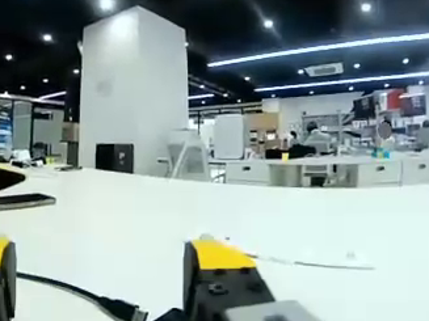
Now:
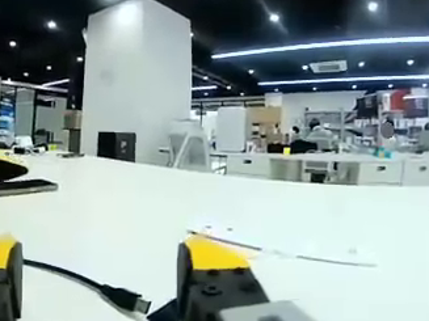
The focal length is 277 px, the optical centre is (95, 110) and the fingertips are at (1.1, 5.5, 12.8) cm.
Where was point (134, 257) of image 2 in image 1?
[134, 266]
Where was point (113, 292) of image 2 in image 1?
[111, 304]
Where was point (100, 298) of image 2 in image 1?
[98, 309]
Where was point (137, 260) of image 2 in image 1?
[136, 269]
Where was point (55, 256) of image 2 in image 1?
[54, 269]
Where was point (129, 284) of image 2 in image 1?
[126, 296]
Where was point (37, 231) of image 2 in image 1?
[35, 244]
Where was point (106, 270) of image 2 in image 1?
[105, 282]
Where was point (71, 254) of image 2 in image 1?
[70, 267]
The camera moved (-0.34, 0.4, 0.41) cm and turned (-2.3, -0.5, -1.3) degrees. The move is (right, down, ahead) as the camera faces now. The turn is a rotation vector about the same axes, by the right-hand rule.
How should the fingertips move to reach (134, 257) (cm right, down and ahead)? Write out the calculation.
Match in image 1: (134, 266)
Lens distortion: too large to triangulate
Depth ≈ 28.6 cm
Right of the camera ≈ 4.5 cm
Down from the camera ≈ 17.0 cm
Offset = (right, down, depth) - fingertips = (4.5, 17.0, 28.6) - (1.1, 5.5, 12.8) = (3.4, 11.5, 15.8) cm
Would closing now pinch that exact spot? no
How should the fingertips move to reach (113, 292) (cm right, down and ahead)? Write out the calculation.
Match in image 1: (111, 304)
Lens distortion: too large to triangulate
Depth ≈ 19.7 cm
Right of the camera ≈ 1.5 cm
Down from the camera ≈ 15.4 cm
Offset = (right, down, depth) - fingertips = (1.5, 15.4, 19.7) - (1.1, 5.5, 12.8) = (0.4, 9.9, 6.9) cm
Would closing now pinch that exact spot? no
